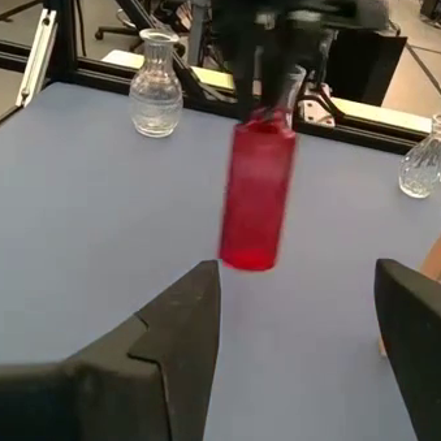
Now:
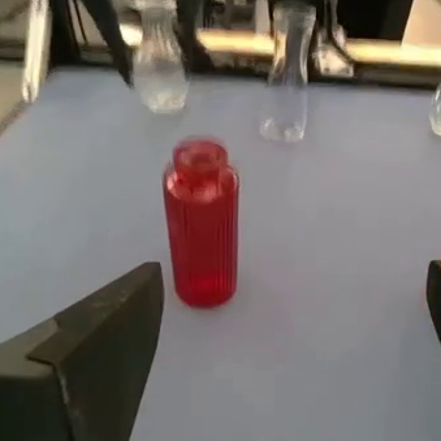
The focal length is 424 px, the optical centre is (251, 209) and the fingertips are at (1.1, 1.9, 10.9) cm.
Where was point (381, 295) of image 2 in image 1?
[337, 331]
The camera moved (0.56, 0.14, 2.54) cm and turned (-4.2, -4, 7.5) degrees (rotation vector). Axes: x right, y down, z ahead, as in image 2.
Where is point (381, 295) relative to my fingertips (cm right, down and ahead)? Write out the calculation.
Same point in image 1: (337, 331)
Lens distortion: small
Corrected for the turn = (337, 331) rotated by (4.2, 4, -7.5) degrees = (380, 286)
Parallax in y = 286 − 295 = -9 px, too small to triangulate
Depth by eye ≈ 35.2 cm
Right of the camera = (x − centre x) × depth ÷ focal length = (381 − 251) × 35.2 ÷ 424 = 10.8 cm
Down from the camera = (y − centre y) × depth ÷ focal length = (295 − 209) × 35.2 ÷ 424 = 7.1 cm
Offset = (right, down, depth) − fingertips = (10.8, 7.1, 35.2) − (1.1, 1.9, 10.9) = (9.7, 5.2, 24.3) cm
Between the fingers? no
